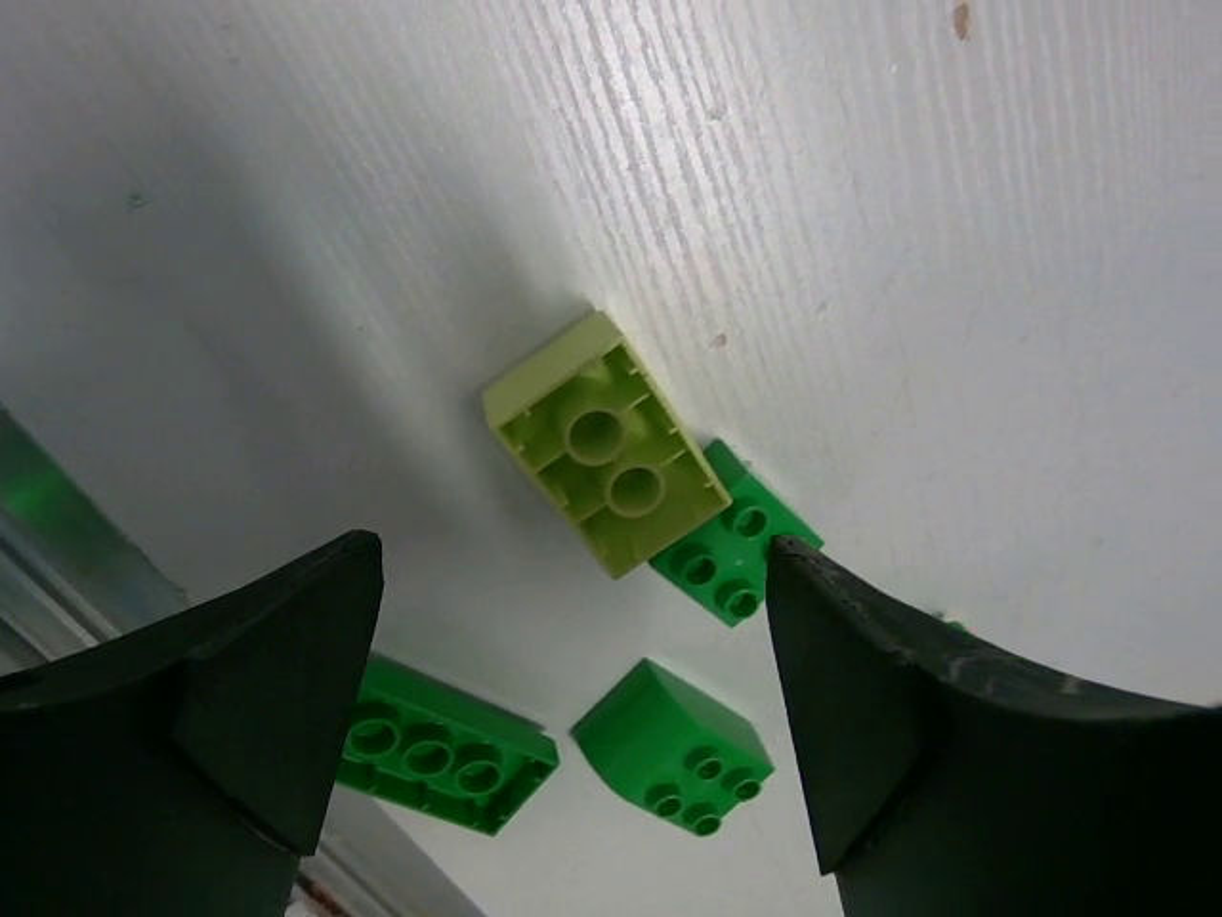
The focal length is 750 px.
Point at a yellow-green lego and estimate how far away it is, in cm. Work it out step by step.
Pixel: (579, 411)
Opposite edges: (536, 352), (669, 544)
Span in the image = √((669 − 536)² + (544 − 352)²) = 234 px
True span ≈ 5.0 cm
Distance = focal length × true span ÷ span in the image = 750 × 5.0 ÷ 234 = 16.0 cm
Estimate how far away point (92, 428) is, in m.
0.15
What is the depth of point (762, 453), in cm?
18.7
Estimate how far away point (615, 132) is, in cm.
14.7
